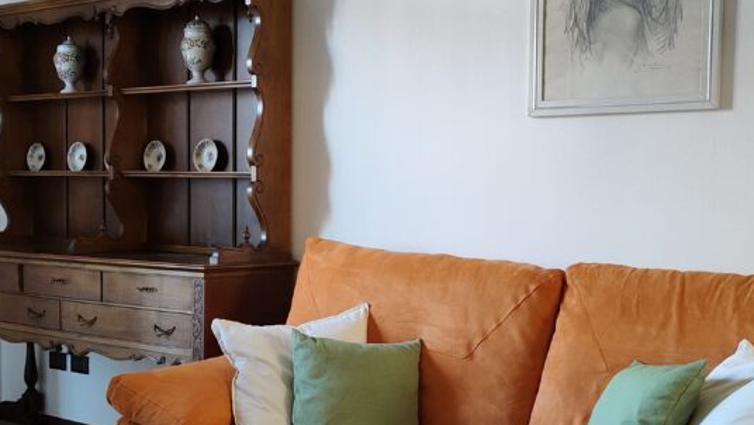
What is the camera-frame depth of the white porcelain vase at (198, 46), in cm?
394.5
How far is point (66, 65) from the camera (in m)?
4.42
